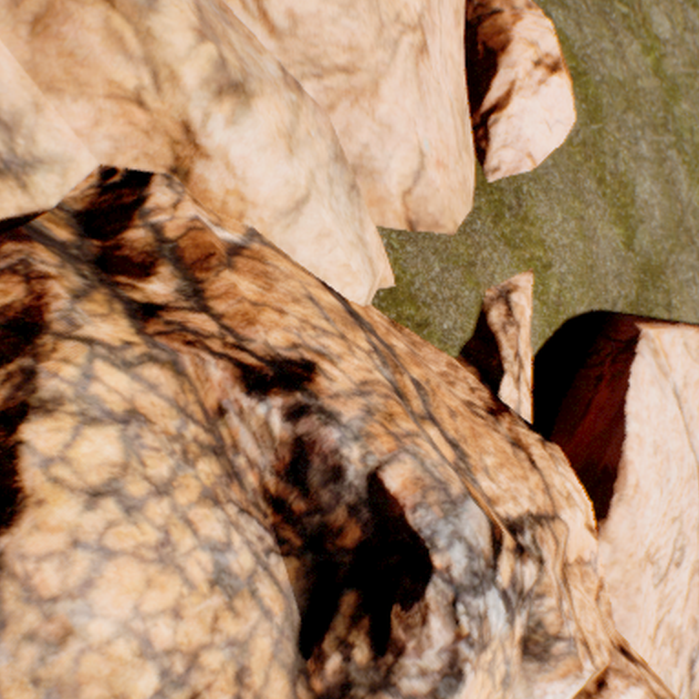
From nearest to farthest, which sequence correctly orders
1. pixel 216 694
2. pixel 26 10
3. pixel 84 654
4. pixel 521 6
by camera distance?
pixel 84 654 < pixel 216 694 < pixel 26 10 < pixel 521 6

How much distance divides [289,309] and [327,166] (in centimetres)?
260

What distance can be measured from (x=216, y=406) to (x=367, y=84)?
5732 millimetres

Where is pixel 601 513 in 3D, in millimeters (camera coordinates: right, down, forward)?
(3676, 2421, 8193)

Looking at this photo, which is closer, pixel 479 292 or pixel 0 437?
pixel 0 437

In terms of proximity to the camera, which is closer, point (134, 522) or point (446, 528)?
point (134, 522)

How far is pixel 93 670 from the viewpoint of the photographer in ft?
7.93

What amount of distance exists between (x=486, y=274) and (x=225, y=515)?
21.4 feet

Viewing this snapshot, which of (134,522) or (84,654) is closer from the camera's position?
(84,654)

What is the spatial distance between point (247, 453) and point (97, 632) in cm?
155

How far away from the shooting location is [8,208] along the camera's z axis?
4.55 metres

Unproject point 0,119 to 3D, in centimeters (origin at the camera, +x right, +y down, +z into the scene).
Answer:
(-263, -170, 470)

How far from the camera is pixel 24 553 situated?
2.57 metres

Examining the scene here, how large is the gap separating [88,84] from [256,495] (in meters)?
3.61

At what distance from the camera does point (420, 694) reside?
11.2 ft

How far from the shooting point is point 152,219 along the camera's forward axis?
5.01 m

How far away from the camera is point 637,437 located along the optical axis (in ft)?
28.2

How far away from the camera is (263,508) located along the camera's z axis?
3963mm

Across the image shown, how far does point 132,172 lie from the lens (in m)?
5.44

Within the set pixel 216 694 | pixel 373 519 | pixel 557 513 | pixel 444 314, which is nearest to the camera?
pixel 216 694

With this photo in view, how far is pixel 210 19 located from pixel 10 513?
4.56 meters

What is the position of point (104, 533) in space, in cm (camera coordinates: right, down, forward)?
(-119, 91, 281)

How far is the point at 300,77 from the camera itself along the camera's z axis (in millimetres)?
7683
